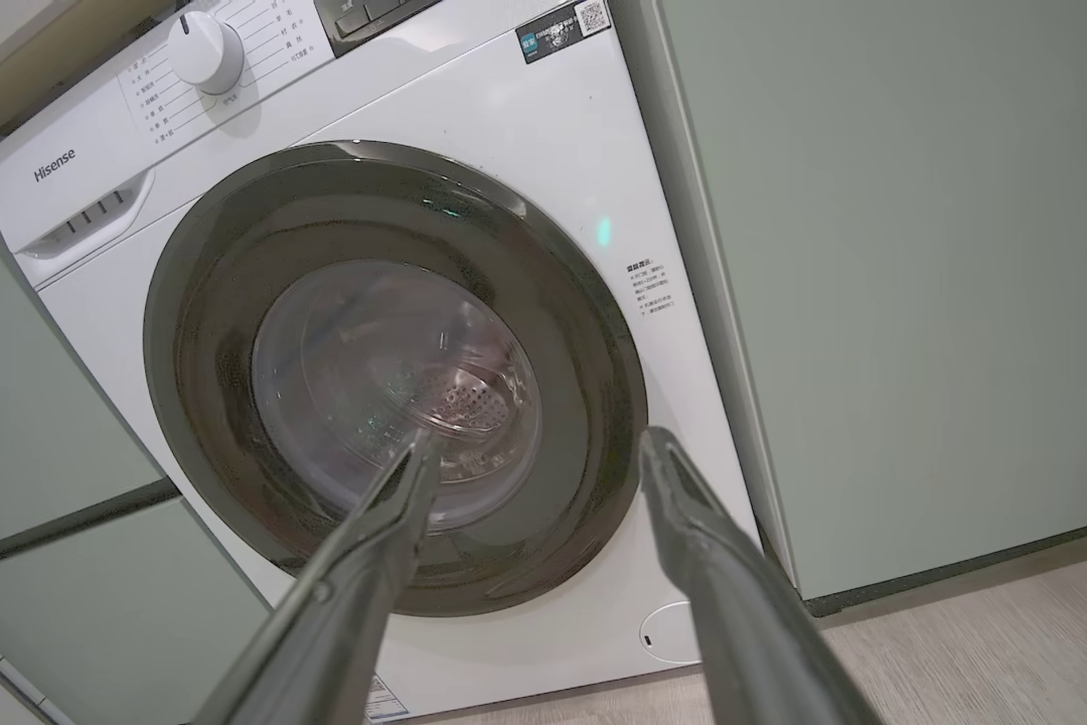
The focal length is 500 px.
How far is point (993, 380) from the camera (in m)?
0.458
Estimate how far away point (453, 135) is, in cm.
40.2
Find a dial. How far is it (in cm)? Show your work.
Location: (204, 48)
Endpoints: (169, 32), (241, 73)
Size in pixels = √((241 - 169)² + (73 - 32)²) = 83 px
Actual size ≈ 6.4 cm
Depth = focal length × actual size / size in pixels = 500 × 6.4 / 83 = 38.6 cm
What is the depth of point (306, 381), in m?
0.515
